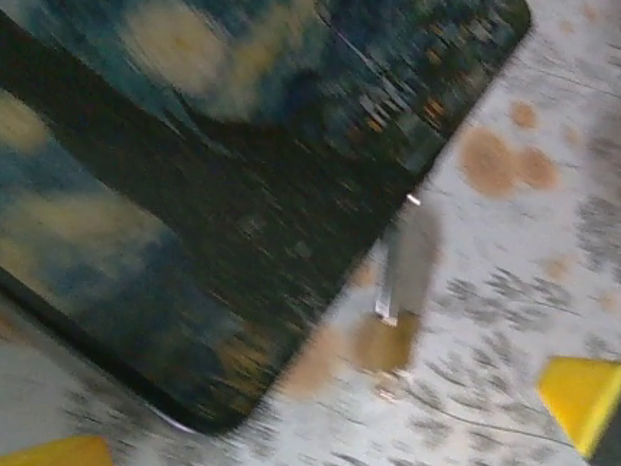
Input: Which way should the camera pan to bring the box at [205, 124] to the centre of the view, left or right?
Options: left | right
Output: left
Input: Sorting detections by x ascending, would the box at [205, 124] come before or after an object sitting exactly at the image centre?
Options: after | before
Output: before
